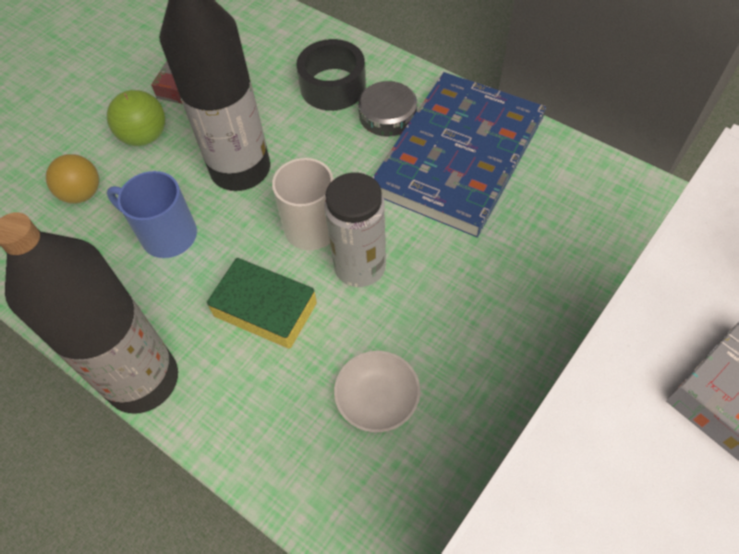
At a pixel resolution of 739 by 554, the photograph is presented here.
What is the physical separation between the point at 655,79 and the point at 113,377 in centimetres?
146.9

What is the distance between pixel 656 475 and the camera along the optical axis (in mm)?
378

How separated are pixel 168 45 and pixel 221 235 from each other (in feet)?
0.840

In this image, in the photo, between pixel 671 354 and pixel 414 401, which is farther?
pixel 414 401

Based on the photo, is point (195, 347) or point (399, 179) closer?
point (195, 347)

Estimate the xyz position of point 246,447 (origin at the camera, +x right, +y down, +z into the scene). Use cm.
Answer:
(-13.7, 19.0, 74.5)

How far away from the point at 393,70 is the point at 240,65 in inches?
13.07

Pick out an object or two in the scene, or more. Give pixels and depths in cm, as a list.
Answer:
- bowl (377,391): 76.9 cm
- bottle (85,315): 58.3 cm
- mug (151,201): 88.3 cm

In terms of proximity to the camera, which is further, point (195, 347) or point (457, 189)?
point (457, 189)

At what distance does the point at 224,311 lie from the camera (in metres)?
0.794

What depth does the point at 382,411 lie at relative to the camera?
0.757 meters

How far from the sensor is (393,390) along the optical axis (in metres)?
0.769

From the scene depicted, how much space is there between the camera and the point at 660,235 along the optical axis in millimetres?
460

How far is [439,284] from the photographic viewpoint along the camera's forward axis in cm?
84.2

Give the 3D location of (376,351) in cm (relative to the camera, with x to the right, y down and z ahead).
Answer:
(0.8, 8.6, 77.4)

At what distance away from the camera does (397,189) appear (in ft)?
2.923

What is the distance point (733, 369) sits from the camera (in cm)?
38.1

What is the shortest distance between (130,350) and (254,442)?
0.579 ft
